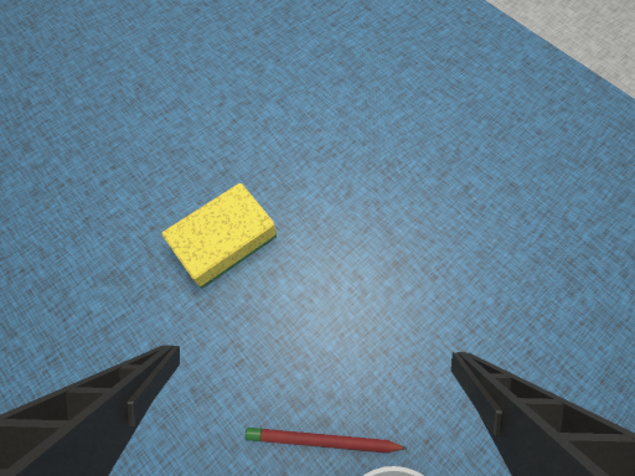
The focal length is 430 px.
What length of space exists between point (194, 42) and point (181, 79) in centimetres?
6.1

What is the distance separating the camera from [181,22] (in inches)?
21.84

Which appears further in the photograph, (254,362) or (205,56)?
(205,56)

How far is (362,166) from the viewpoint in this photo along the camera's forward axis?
18.46 inches

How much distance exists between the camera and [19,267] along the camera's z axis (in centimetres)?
41.9

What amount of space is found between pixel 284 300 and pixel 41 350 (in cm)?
22.1

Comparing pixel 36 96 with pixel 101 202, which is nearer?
pixel 101 202

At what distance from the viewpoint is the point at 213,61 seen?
1.734 ft

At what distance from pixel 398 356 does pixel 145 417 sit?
224mm

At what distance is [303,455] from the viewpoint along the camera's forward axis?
35.5 centimetres

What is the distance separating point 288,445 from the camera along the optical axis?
358mm

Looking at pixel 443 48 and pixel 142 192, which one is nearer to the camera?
pixel 142 192

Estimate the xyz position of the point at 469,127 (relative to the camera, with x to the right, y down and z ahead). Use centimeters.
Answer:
(17.3, -12.6, 49.2)

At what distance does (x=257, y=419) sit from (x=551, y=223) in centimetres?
34.5

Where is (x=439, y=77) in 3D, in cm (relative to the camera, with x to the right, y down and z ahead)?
(14.7, -19.4, 52.1)

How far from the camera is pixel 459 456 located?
35.6 cm

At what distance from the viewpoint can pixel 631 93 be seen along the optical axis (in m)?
1.385
